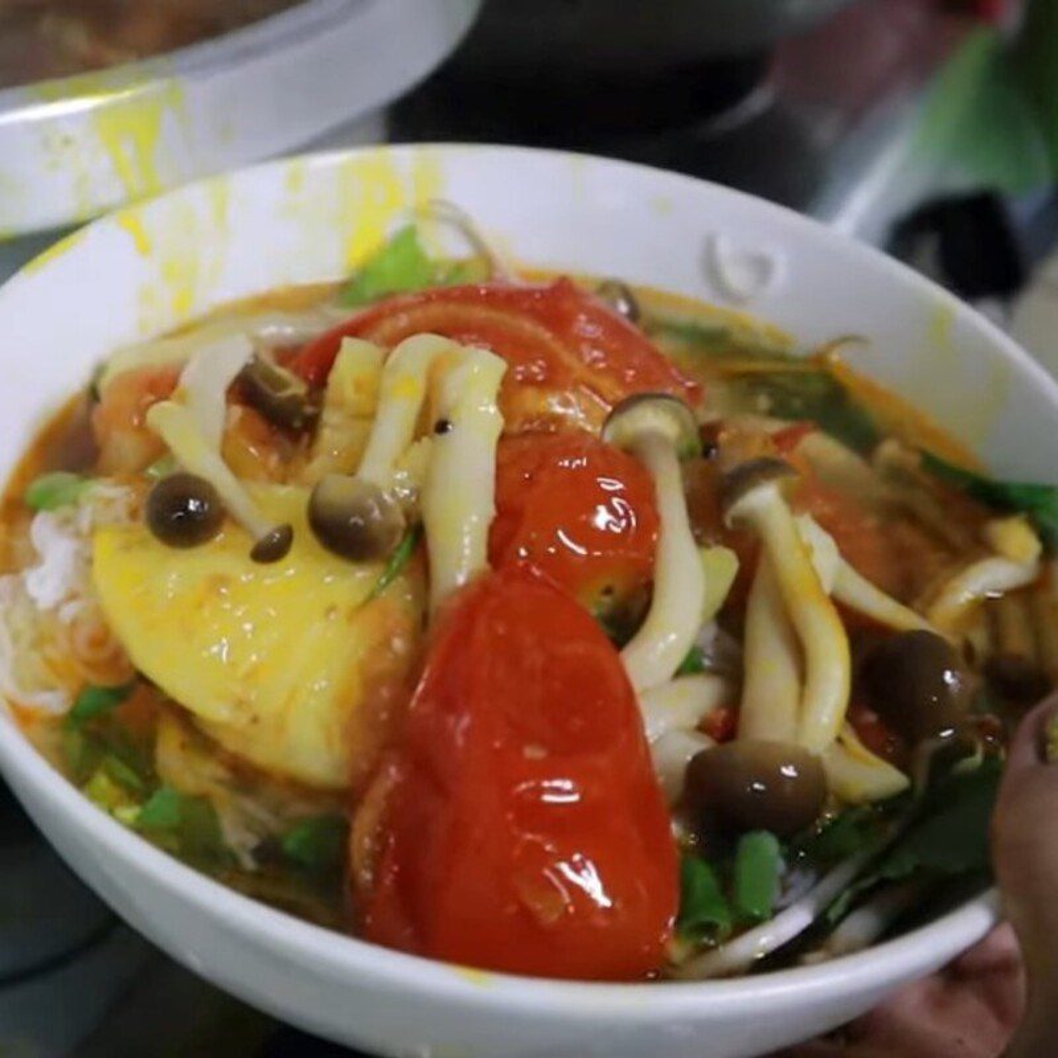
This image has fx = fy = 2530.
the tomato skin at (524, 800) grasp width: 3.5 cm.
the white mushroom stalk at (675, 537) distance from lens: 36.7 cm.
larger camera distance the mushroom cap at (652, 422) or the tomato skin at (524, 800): The mushroom cap.
